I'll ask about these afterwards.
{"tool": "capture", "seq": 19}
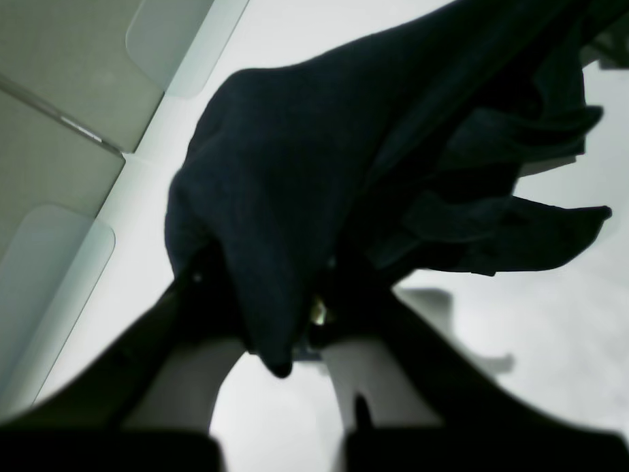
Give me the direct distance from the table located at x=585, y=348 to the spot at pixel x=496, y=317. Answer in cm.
7.9

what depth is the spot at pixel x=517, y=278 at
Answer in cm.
40.1

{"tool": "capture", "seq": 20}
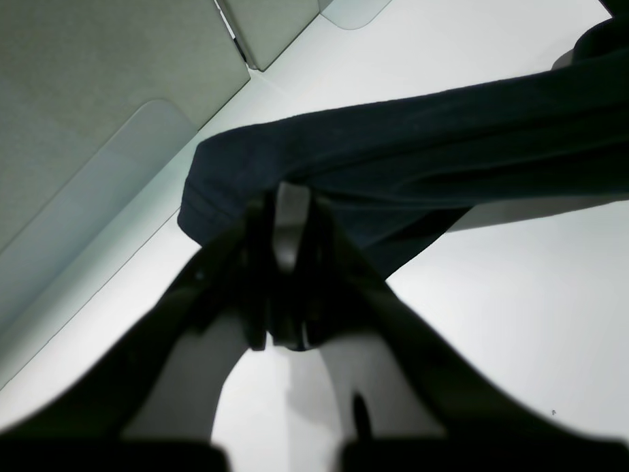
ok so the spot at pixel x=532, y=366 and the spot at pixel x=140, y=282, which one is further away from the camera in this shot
spot at pixel x=140, y=282

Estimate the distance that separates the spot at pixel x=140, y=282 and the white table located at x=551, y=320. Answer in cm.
45.3

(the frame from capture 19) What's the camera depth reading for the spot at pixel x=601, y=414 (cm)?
35.8

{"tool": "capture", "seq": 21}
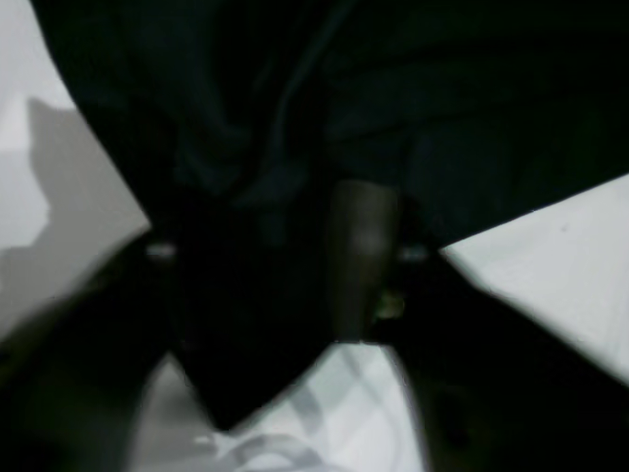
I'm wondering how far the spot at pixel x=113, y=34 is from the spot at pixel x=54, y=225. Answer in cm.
5.6

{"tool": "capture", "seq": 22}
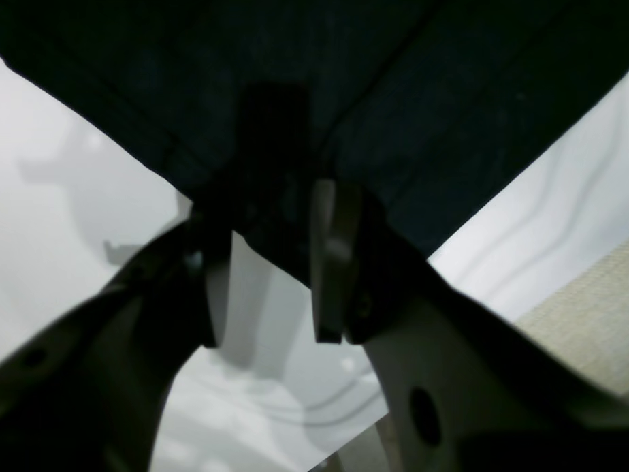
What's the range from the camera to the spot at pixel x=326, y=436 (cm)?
27.1

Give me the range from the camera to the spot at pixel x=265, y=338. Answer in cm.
23.2

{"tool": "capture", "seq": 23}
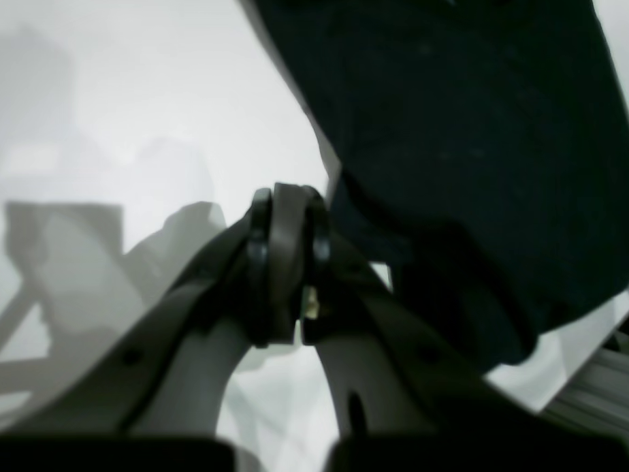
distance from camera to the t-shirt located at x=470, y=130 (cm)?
24.4

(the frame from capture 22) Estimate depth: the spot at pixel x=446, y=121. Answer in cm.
18.0

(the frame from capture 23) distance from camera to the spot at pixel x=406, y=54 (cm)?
21.8

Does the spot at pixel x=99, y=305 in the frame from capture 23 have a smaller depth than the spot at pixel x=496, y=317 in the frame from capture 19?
yep

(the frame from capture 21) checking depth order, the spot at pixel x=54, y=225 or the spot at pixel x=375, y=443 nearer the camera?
spot at pixel x=54, y=225

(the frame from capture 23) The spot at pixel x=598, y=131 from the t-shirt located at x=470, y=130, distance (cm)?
12.6

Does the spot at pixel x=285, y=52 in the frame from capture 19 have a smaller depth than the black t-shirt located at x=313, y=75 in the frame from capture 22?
nope

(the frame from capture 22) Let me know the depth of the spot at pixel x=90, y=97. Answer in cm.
15.5

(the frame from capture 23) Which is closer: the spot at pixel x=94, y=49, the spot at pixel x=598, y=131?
spot at pixel x=94, y=49

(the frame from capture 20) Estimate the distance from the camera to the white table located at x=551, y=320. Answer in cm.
36.4

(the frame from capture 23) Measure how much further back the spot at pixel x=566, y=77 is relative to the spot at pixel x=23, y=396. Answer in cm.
11.7

